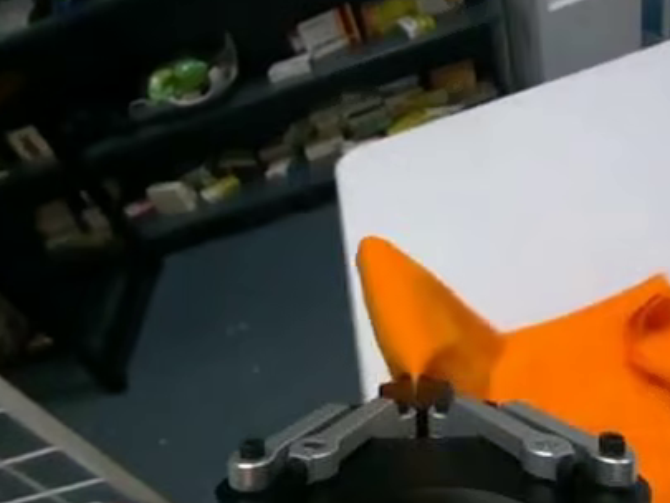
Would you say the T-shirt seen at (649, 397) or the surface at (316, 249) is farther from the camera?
surface at (316, 249)
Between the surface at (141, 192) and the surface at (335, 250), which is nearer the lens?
surface at (335, 250)
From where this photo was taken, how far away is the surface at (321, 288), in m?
1.68
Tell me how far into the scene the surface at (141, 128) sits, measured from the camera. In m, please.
1.78
